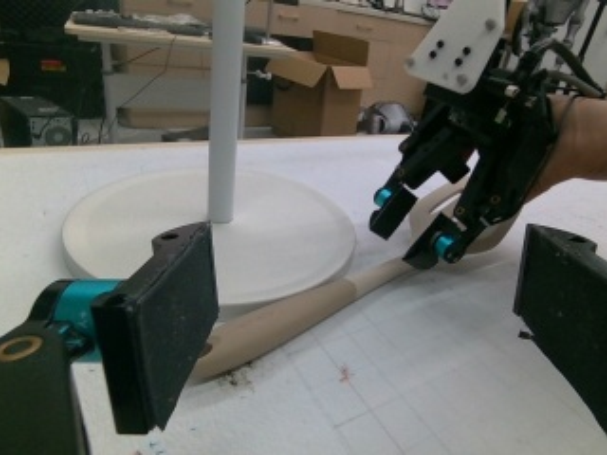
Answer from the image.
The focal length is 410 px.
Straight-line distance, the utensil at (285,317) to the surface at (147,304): 161 millimeters.
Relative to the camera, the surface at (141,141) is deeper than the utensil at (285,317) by 2027 millimeters.
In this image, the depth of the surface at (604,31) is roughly 3741 millimeters.
